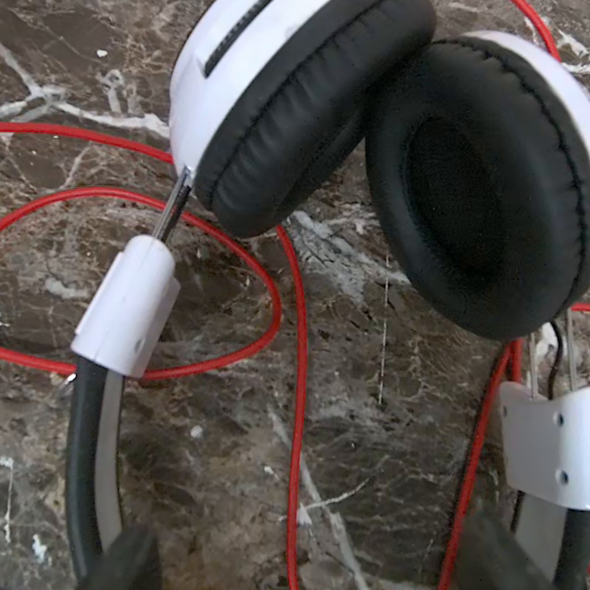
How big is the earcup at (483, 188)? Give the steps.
Actual size: about 8.8 cm
Edge pixels: (419, 54), (547, 320)
Size in the image = sqrt((547 - 419)^2 + (320 - 54)^2) = 295 px
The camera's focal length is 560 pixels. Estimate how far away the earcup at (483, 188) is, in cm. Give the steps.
Depth = focal length * actual size / size in the image = 560 * 8.8 / 295 = 16.7 cm
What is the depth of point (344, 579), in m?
0.191
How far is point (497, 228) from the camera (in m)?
0.179
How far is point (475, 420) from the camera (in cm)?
22.2
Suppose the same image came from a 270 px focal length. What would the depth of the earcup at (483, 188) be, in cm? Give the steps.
Depth = focal length * actual size / size in the image = 270 * 8.8 / 295 = 8.1 cm
